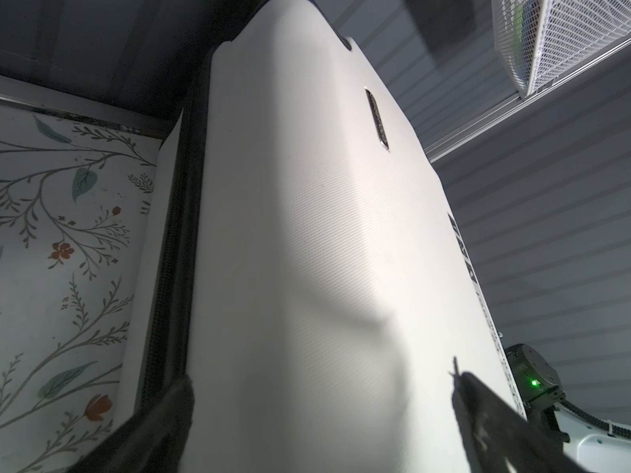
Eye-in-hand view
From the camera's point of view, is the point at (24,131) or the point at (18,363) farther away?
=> the point at (24,131)
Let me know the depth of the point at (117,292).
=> 0.23 m
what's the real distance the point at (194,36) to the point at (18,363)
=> 0.29 m
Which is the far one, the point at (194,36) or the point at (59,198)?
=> the point at (194,36)
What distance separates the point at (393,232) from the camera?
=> 0.13 m
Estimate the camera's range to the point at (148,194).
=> 0.28 m
